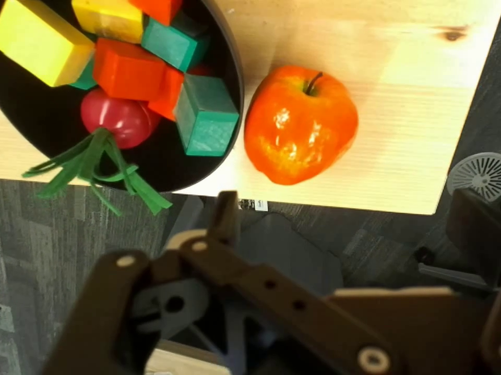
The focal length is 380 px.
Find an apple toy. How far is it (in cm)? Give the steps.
Position in the image: (299, 130)
Opposite edges: (279, 184), (320, 72)
Size in pixels = √((320 - 279)² + (184 - 72)²) = 119 px
True size ≈ 9.3 cm
Distance = focal length × true size / size in pixels = 380 × 9.3 / 119 = 29.7 cm
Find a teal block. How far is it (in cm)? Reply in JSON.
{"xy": [206, 119], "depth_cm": 26.2}
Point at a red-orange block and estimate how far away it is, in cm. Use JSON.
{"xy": [127, 70], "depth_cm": 26.9}
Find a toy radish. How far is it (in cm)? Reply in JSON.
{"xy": [117, 117], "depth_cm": 29.2}
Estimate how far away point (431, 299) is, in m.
0.094
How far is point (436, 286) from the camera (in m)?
1.699
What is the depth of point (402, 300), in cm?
9.3
